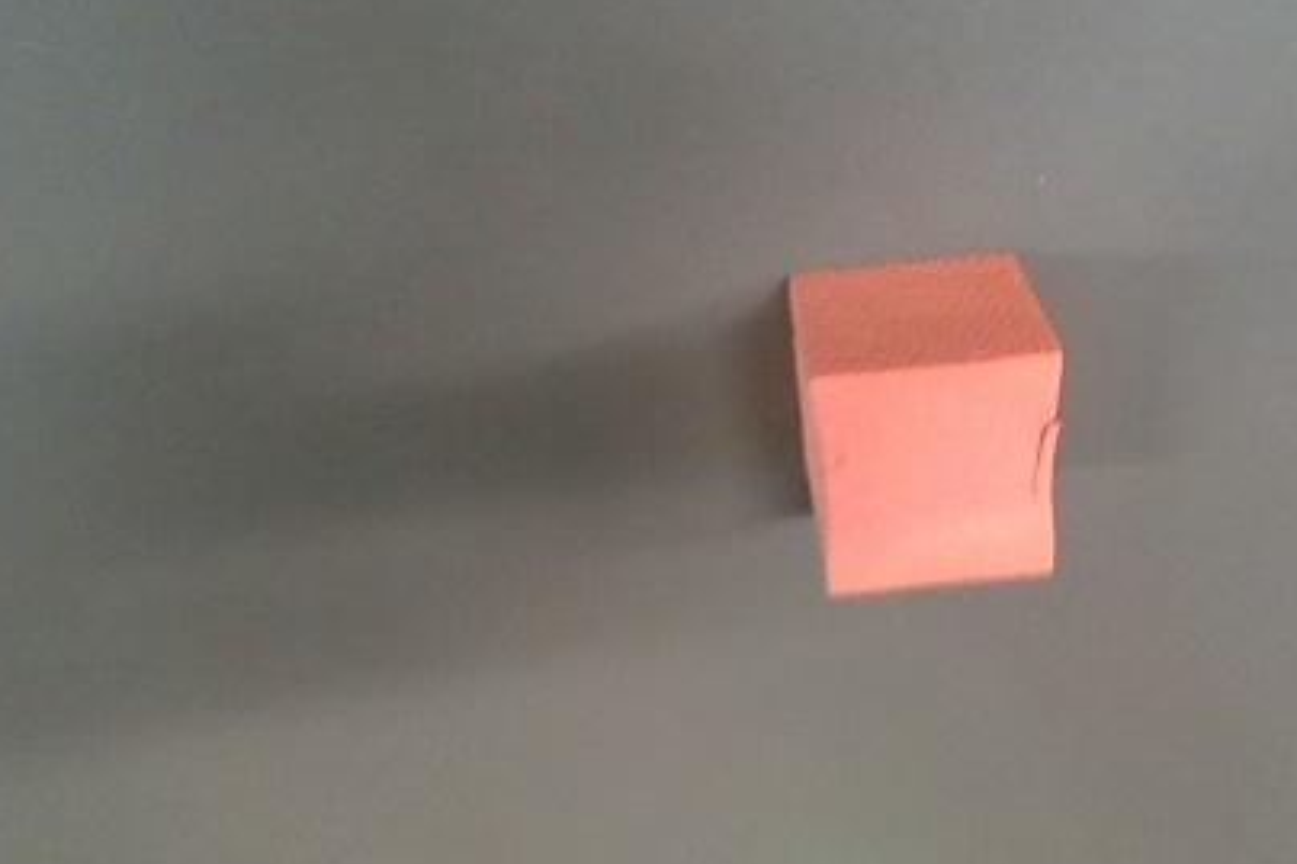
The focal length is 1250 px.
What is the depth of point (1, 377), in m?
0.336
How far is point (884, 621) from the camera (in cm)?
40.6
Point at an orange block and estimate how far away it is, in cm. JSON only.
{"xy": [929, 361], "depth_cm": 29.8}
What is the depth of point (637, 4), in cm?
29.2
